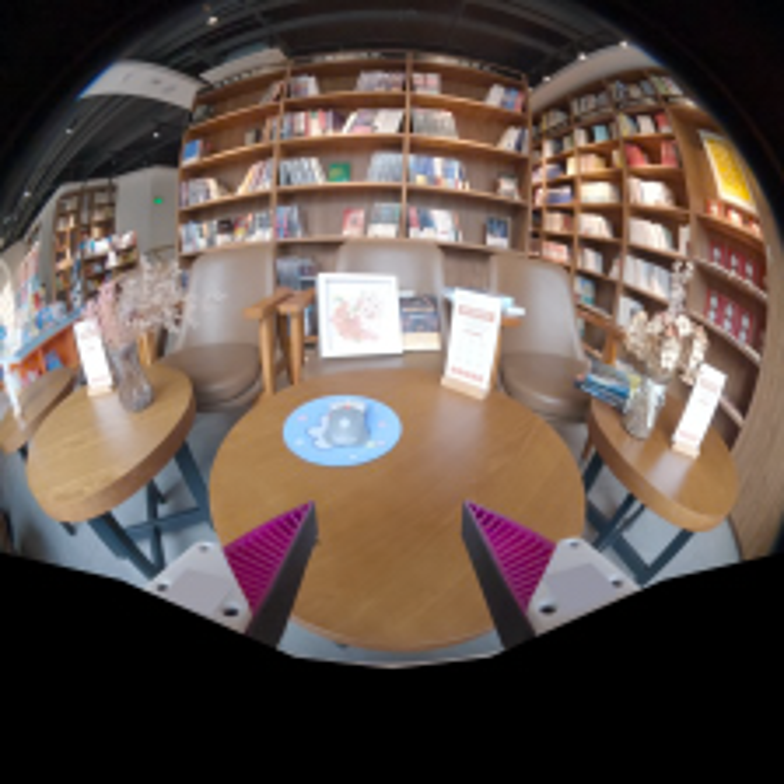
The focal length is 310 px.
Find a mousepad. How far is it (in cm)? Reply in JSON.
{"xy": [386, 428], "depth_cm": 52.6}
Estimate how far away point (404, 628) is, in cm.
23.3
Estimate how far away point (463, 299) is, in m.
0.590
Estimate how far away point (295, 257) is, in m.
2.075
